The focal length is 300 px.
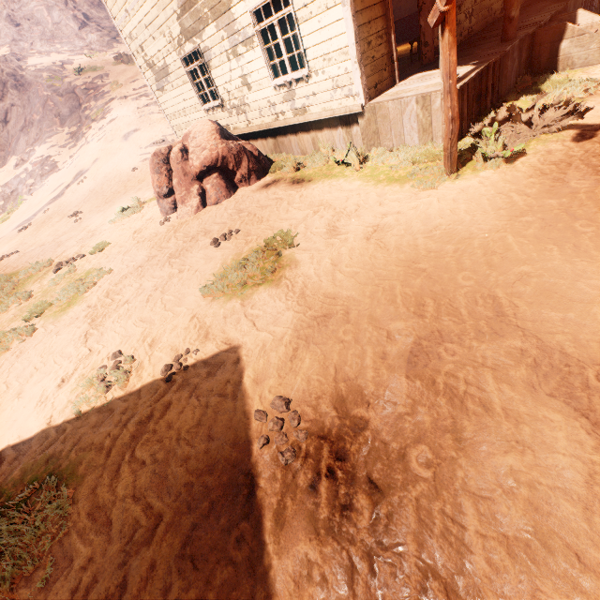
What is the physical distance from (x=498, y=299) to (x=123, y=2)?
14193 mm

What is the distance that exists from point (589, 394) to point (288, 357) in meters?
2.41

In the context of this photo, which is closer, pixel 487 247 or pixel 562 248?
pixel 562 248

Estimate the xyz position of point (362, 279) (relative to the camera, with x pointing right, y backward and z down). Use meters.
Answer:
(0.79, -3.78, -0.25)

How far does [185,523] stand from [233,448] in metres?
0.61

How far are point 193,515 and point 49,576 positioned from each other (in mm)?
1255

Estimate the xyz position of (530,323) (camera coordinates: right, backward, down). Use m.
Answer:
(1.99, -2.59, 0.21)

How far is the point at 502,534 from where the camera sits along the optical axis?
5.58 feet

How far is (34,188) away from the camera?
22.2 metres

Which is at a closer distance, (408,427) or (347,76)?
(408,427)

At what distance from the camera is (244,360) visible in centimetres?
341

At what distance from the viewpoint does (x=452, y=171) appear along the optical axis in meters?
4.96

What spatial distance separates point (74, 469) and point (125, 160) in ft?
61.7

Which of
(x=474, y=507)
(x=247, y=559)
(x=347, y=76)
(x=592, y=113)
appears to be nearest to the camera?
(x=474, y=507)

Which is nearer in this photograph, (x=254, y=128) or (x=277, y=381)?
(x=277, y=381)

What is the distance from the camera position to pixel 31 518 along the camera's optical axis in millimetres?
2727

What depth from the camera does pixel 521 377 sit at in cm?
229

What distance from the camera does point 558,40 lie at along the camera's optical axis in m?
6.68

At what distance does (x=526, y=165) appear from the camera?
4477mm

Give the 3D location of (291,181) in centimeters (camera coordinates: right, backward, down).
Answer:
(-22, -754, -298)

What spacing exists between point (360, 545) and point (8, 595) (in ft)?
9.10

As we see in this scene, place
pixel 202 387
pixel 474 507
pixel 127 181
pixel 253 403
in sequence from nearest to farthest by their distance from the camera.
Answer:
pixel 474 507 < pixel 253 403 < pixel 202 387 < pixel 127 181

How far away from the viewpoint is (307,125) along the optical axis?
8070 mm
